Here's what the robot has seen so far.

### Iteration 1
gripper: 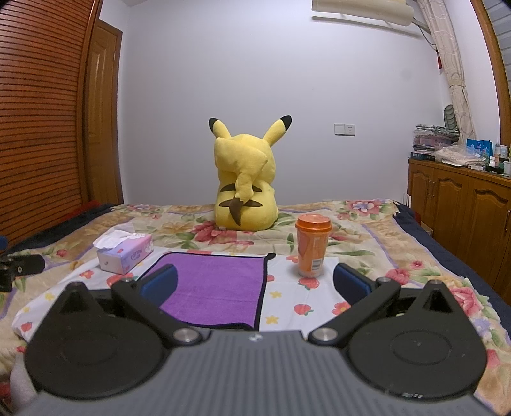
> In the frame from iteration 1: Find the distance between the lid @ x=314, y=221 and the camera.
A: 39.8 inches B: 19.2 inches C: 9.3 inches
B: 19.2 inches

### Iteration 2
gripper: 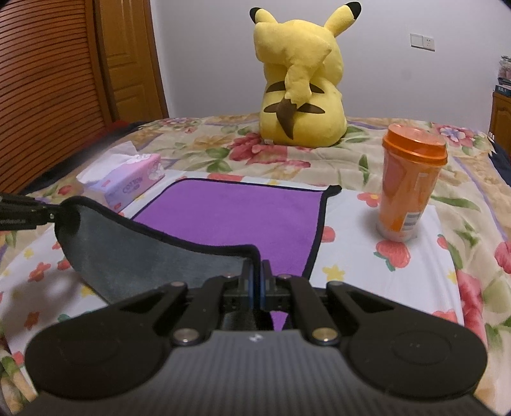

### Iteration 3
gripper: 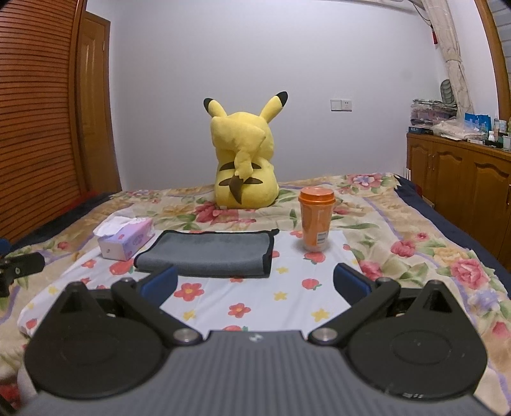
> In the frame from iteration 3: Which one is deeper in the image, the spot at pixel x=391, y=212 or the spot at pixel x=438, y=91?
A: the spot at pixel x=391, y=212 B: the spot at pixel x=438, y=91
B: the spot at pixel x=438, y=91
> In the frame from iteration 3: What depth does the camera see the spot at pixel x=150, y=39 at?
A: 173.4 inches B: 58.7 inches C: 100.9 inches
B: 58.7 inches
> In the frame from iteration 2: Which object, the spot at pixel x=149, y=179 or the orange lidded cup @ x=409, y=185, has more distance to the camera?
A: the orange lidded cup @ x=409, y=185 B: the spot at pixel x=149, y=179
B: the spot at pixel x=149, y=179
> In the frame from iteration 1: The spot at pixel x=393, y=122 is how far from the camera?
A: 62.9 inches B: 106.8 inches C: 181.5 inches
A: 62.9 inches
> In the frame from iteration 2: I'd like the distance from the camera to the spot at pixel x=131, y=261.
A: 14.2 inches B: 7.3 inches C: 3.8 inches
B: 7.3 inches
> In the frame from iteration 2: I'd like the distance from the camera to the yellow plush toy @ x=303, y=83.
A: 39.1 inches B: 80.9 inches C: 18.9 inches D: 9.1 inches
C: 18.9 inches
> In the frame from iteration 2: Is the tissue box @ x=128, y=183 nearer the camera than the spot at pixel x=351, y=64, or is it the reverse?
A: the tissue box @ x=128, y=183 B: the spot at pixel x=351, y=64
A: the tissue box @ x=128, y=183
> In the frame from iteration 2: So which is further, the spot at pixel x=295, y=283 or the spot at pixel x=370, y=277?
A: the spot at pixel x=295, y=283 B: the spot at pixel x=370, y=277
B: the spot at pixel x=370, y=277
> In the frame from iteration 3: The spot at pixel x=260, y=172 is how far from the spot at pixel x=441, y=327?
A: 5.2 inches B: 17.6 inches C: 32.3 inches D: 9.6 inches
C: 32.3 inches
